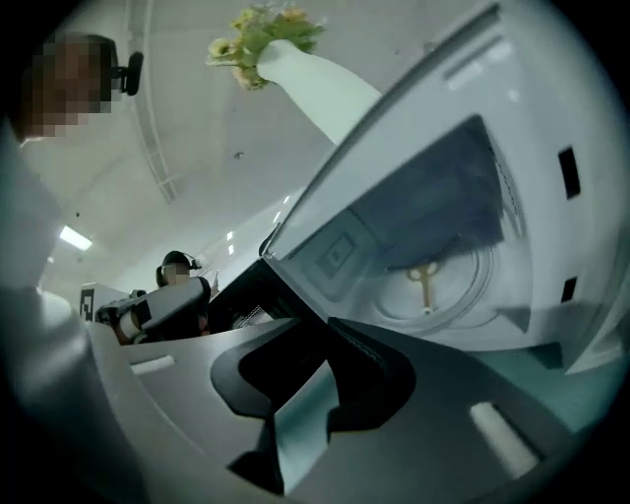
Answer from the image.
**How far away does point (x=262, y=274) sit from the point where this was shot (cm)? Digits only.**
25.5

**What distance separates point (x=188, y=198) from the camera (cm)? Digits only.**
231.0

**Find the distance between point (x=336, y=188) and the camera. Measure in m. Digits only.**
0.096

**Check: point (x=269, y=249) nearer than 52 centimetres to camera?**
Yep.

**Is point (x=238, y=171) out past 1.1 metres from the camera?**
Yep.

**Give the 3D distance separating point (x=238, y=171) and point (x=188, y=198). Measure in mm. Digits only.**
1162

